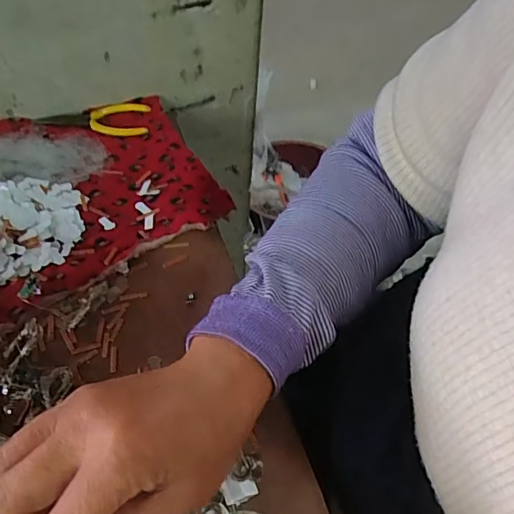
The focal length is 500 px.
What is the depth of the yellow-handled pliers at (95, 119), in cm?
52.6
